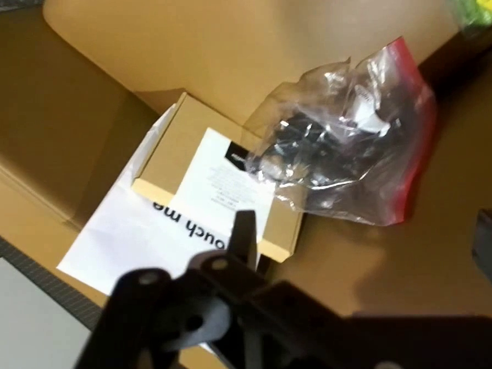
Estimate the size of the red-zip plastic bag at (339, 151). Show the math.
Actual span ≈ 24.8 cm
Edge pixels: (259, 180), (434, 118)
Span in pixels = √((434 − 259)² + (180 − 118)²) = 186 px
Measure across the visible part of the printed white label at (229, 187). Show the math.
Actual span ≈ 12.6 cm
Edge pixels: (188, 167), (270, 208)
Span in pixels = √((270 − 188)² + (208 − 167)²) = 92 px
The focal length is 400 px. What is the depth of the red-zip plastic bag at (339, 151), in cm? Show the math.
Depth = focal length × actual span / span in pixels = 400 × 24.8 / 186 = 53.3 cm
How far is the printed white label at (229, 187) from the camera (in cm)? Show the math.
Depth = focal length × actual span / span in pixels = 400 × 12.6 / 92 = 54.8 cm
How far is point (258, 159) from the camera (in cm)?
57.5
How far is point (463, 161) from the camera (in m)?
0.45
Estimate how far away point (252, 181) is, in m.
0.58
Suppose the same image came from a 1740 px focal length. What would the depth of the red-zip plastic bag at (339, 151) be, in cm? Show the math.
Depth = focal length × actual span / span in pixels = 1740 × 24.8 / 186 = 232.0 cm
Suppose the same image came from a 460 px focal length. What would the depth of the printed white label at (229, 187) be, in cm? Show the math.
Depth = focal length × actual span / span in pixels = 460 × 12.6 / 92 = 63.0 cm
